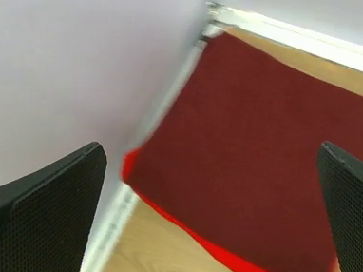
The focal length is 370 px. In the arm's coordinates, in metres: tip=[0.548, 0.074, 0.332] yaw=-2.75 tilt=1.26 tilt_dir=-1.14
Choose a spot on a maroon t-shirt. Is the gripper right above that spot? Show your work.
Maroon t-shirt: at (260, 147)
Spot straight below the gripper: (251, 217)
Offset right in the picture ≈ 0.013 m
Offset up in the picture ≈ 0.078 m
Picture right, in the arm's axes = (cos(yaw), sin(yaw)) = (cos(-2.75), sin(-2.75)) = (-0.924, -0.382)
Picture up, in the arm's axes = (-sin(yaw), cos(yaw)) = (0.382, -0.924)
Move = offset right × picture right + offset up × picture up = 0.013 × (-0.924, -0.382) + 0.078 × (0.382, -0.924) = (0.018, -0.077) m
Target = tip + move = (0.548, 0.074) + (0.018, -0.077) = (0.566, -0.003) m
Distance to move = √(0.018² + (-0.077)²) = 0.079 m
Lined up (within 0.02 m)? 0.079 ≥ 0.02, so no
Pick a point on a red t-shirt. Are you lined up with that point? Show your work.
Red t-shirt: at (241, 271)
Spot straight below the gripper: (251, 217)
Offset right in the picture ≈ -0.013 m
Offset up in the picture ≈ -0.056 m
Picture right, in the arm's axes = (cos(yaw), sin(yaw)) = (cos(-2.75), sin(-2.75)) = (-0.924, -0.382)
Picture up, in the arm's axes = (-sin(yaw), cos(yaw)) = (0.382, -0.924)
Move = offset right × picture right + offset up × picture up = -0.013 × (-0.924, -0.382) + (-0.056) × (0.382, -0.924) = (-0.009, 0.057) m
Target = tip + move = (0.548, 0.074) + (-0.009, 0.057) = (0.539, 0.131) m
Distance to move = √((-0.009)² + 0.057²) = 0.058 m
Lined up (within 0.02 m)? 0.058 ≥ 0.02, so no
